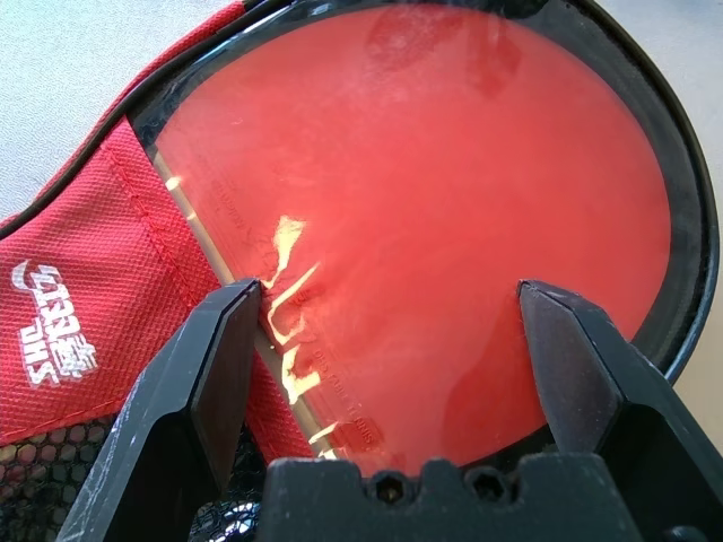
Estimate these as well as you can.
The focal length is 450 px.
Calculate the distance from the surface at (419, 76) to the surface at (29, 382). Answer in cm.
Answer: 14.7 centimetres or so.
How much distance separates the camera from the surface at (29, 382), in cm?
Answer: The surface at (29, 382) sits about 10.9 centimetres away.
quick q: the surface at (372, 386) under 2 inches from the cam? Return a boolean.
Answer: False
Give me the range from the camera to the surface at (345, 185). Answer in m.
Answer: I'd estimate 0.138 metres.
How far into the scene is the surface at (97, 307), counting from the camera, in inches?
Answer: 4.5 inches.
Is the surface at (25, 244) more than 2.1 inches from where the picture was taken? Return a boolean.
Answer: True
